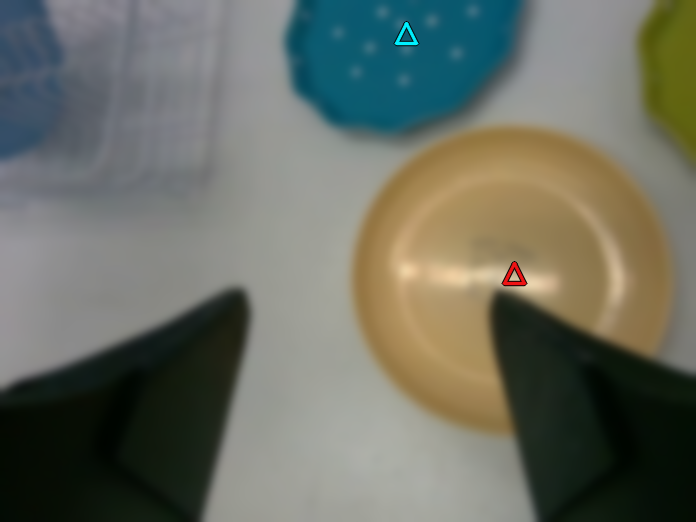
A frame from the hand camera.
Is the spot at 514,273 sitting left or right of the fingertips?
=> right
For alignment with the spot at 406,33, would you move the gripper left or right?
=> right
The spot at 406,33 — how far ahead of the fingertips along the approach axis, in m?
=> approx. 0.286 metres
